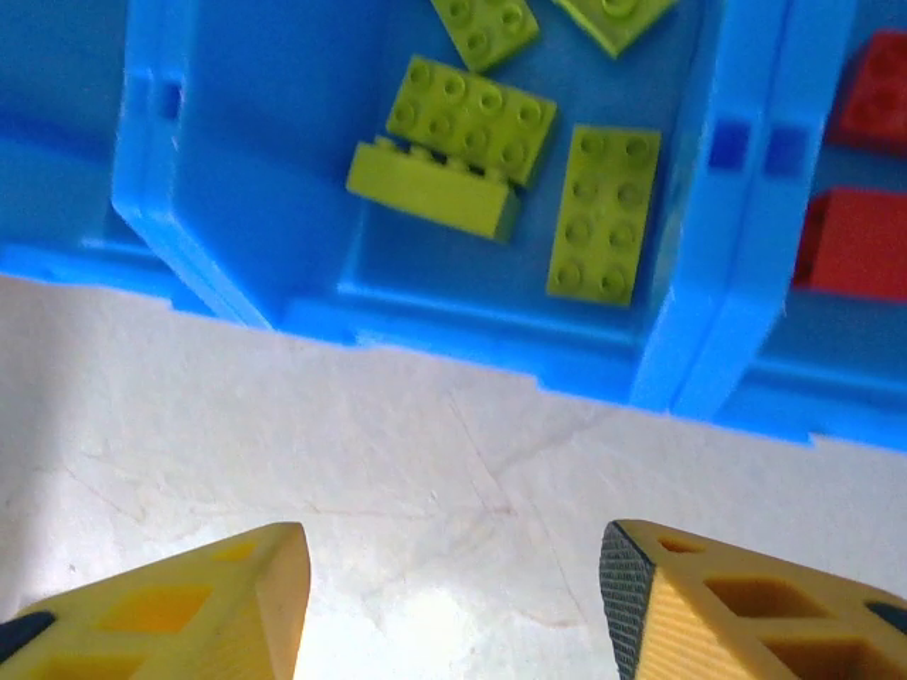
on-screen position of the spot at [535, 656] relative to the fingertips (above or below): below
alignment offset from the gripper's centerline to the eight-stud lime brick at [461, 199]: right: 0.3 cm; up: 2.9 cm
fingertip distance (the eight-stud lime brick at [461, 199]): 14.4 cm
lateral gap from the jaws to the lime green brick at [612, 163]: right: 5.8 cm
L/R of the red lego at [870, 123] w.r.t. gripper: right
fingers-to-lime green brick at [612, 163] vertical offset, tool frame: up: 4.1 cm
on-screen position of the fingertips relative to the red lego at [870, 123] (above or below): below
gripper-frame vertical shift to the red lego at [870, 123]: up: 5.7 cm
